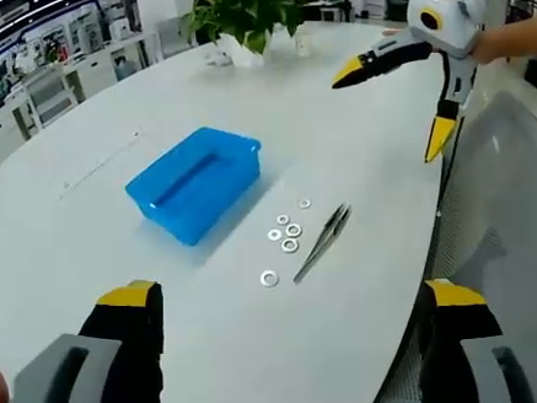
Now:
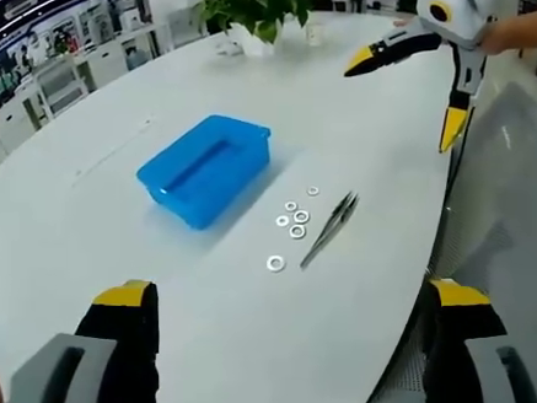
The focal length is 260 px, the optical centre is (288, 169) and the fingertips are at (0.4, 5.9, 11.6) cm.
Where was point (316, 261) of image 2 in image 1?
[309, 275]
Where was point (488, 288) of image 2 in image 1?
[483, 290]
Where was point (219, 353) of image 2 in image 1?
[215, 367]
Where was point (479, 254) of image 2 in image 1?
[473, 262]
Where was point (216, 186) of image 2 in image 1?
[206, 200]
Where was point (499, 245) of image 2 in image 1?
[493, 253]
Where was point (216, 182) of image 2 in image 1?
[206, 196]
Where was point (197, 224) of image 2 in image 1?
[187, 239]
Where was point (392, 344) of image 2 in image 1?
[390, 356]
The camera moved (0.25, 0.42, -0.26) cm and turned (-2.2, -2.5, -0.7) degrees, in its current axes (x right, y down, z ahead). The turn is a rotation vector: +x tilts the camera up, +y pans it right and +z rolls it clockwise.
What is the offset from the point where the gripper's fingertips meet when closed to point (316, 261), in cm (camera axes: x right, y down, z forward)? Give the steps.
Same point in image 1: (309, 275)
Lens distortion: small
Corrected for the turn = (309, 275) rotated by (2.2, 2.5, 0.7) degrees = (319, 264)
Shift in x = 319 − 316 = 3 px, too small to triangulate
Depth ≈ 26.1 cm
Right of the camera ≈ 3.0 cm
Down from the camera ≈ 9.7 cm
From the fingertips = (right, down, depth) − fingertips = (3.0, 9.7, 26.1) − (0.4, 5.9, 11.6) = (2.6, 3.8, 14.5) cm
Would closing now pinch that exact spot? no
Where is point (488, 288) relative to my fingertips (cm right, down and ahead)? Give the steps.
Same point in image 1: (483, 290)
Lens distortion: too large to triangulate
Depth ≈ 17.4 cm
Right of the camera ≈ 19.3 cm
Down from the camera ≈ 11.4 cm
From the fingertips = (right, down, depth) − fingertips = (19.3, 11.4, 17.4) − (0.4, 5.9, 11.6) = (18.9, 5.5, 5.8) cm
Would closing now pinch that exact spot? no
